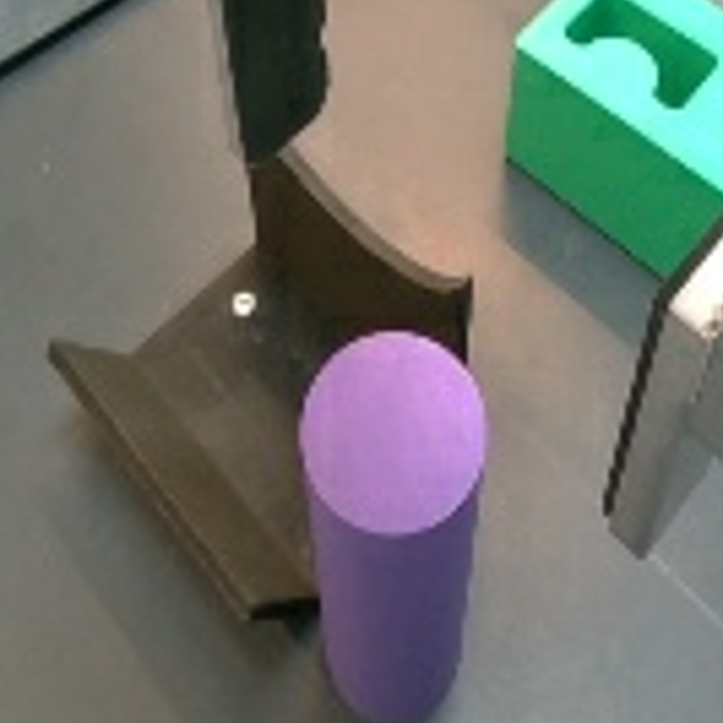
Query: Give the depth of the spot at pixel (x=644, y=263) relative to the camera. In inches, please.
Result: 15.1
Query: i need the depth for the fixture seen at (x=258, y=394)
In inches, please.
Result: 13.8
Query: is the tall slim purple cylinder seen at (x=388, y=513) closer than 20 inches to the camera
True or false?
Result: True
